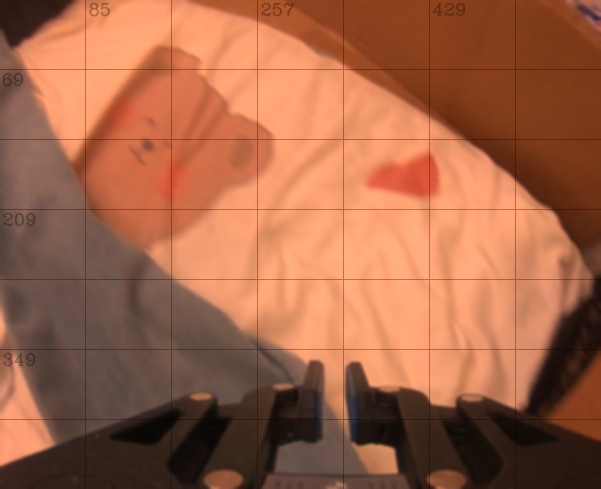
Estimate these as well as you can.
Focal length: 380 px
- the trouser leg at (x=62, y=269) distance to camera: 261 mm
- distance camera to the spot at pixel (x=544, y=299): 305 mm
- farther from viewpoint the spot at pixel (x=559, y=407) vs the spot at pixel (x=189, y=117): the spot at pixel (x=189, y=117)
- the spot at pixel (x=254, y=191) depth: 331 mm
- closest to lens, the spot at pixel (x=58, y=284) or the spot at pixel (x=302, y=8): the spot at pixel (x=58, y=284)
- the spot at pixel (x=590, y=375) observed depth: 186 mm
